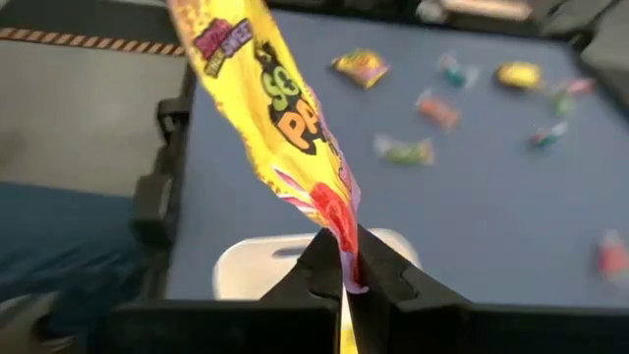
the yellow packet at pixel (270, 108) observed depth (mm) = 70
direct distance the yellow packet at pixel (270, 108)–the spot at pixel (524, 170) (mm) = 464
the spot at pixel (524, 170) distance from viewpoint (mm) = 431
line length the spot at pixel (19, 170) to the spot at pixel (509, 310) (mm) = 1622
closer: the spot at pixel (531, 252) or the spot at pixel (509, 310) = spot at pixel (509, 310)
real distance the spot at pixel (273, 213) to the spot at pixel (531, 252) (mm) = 288
